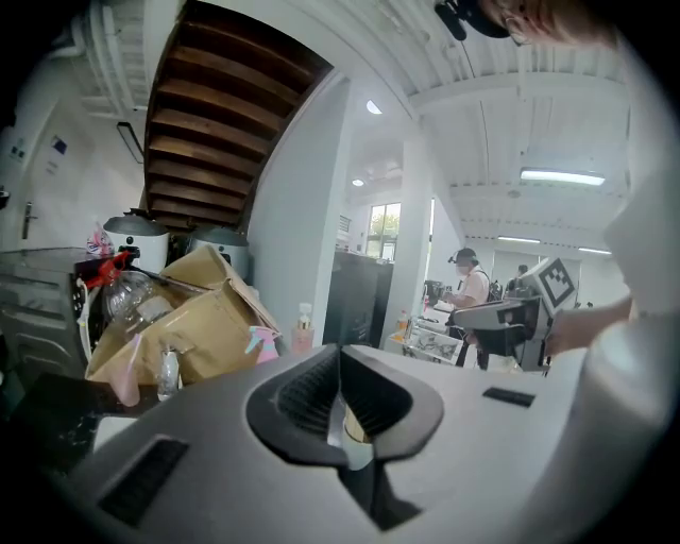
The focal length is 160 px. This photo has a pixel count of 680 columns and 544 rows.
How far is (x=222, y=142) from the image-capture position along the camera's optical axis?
1079 mm

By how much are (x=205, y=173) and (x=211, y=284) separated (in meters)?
1.463

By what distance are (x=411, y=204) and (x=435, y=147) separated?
1.050 m

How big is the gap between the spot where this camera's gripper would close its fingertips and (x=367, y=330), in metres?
1.366

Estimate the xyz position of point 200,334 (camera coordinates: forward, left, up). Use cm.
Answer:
(32.0, 35.7, -16.8)

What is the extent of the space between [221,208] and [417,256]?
2395 millimetres

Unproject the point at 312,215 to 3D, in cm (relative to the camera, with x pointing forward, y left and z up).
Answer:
(93.4, 15.7, 32.6)

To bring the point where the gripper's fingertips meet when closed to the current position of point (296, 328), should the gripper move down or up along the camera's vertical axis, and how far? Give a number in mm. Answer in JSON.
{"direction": "down", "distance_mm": 126}

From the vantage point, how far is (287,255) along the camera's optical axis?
1.128m

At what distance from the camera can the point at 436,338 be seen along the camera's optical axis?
1147 mm

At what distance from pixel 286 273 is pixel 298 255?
194 mm

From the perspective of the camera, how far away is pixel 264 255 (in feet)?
5.011

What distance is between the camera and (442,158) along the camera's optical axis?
74.40 inches

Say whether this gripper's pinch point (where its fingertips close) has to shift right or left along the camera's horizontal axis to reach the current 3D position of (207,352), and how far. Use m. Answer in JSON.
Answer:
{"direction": "left", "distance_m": 0.367}

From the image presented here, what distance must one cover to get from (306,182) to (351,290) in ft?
2.715

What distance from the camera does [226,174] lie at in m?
1.444

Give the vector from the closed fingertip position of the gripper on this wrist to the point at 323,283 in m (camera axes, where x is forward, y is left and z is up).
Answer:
(0.768, 0.093, -0.025)

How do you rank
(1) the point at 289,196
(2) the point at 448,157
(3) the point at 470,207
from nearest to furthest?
(1) the point at 289,196 → (2) the point at 448,157 → (3) the point at 470,207

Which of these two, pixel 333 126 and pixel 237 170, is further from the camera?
pixel 237 170

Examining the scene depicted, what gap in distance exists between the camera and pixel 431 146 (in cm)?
144.0

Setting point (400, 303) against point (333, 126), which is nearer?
point (333, 126)

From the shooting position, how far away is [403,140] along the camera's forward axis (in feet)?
4.760

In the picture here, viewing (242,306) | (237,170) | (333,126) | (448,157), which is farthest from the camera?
(448,157)

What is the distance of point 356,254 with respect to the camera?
1087mm

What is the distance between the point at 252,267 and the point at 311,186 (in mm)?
1315

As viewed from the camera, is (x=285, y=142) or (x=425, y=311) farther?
(x=425, y=311)

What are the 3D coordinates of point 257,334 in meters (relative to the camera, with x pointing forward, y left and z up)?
(0.373, 0.211, -0.169)
